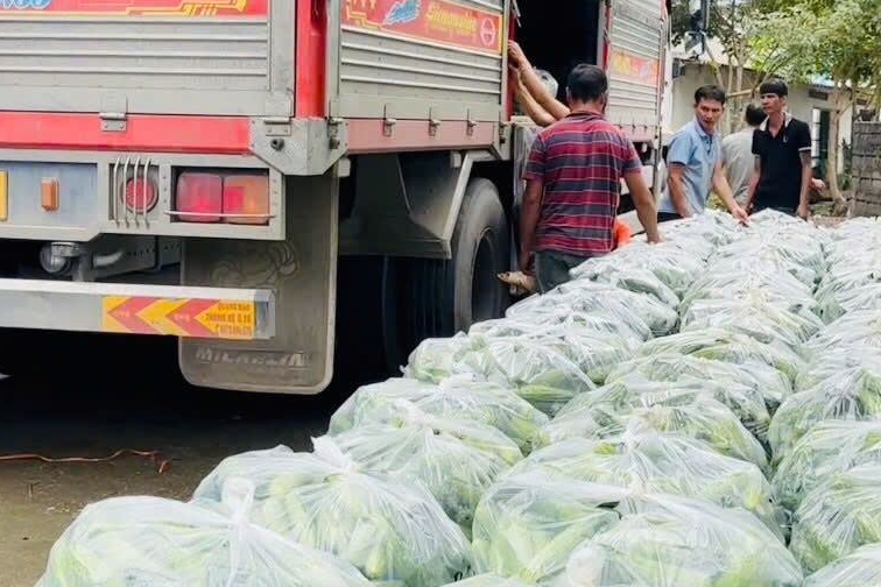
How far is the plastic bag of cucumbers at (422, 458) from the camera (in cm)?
259.0
